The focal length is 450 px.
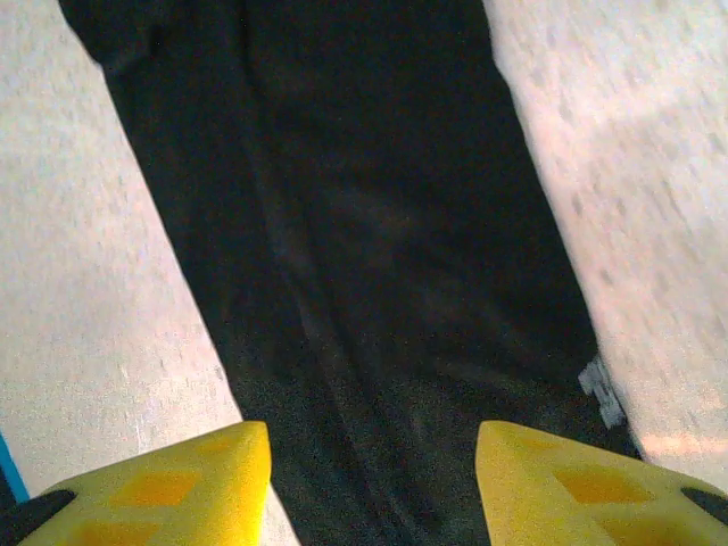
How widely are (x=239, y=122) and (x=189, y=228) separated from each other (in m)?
0.082

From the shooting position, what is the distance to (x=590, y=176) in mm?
173

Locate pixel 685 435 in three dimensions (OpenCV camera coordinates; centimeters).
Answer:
(13.0, 6.4, 17.9)

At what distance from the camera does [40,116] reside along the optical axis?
34.5 cm

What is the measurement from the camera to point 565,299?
0.186 meters

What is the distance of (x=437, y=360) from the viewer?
22.1 centimetres

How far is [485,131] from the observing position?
0.184m

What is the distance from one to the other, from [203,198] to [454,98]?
0.543 feet

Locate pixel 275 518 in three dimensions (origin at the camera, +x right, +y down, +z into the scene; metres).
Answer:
(-0.066, 0.177, 0.326)

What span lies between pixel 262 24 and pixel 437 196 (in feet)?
0.410

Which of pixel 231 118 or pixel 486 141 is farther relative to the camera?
pixel 231 118

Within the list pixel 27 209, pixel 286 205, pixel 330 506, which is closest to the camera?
pixel 286 205

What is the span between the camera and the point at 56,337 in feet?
1.396

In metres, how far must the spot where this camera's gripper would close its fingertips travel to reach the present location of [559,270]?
0.127

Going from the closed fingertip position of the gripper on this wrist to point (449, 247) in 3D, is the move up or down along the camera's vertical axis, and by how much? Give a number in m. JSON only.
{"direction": "up", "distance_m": 0.048}

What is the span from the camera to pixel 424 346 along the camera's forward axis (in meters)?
0.222

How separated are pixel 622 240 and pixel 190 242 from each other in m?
0.245

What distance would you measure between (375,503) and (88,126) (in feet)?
1.065

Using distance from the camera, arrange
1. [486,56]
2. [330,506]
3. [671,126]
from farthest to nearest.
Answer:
[330,506]
[486,56]
[671,126]

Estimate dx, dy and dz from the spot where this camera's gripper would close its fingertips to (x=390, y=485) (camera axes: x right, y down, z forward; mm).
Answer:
(13, 85, 162)

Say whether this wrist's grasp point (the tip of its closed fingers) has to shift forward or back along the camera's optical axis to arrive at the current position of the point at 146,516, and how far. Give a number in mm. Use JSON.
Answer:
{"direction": "back", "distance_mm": 36}

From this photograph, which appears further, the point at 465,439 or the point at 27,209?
the point at 27,209

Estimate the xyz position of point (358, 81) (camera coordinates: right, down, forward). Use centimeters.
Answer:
(-0.3, -9.0, 20.4)

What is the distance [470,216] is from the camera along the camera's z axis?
0.638 ft

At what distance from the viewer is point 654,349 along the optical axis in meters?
0.177

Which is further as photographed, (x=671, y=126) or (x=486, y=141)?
(x=486, y=141)

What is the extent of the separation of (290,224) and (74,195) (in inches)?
8.66
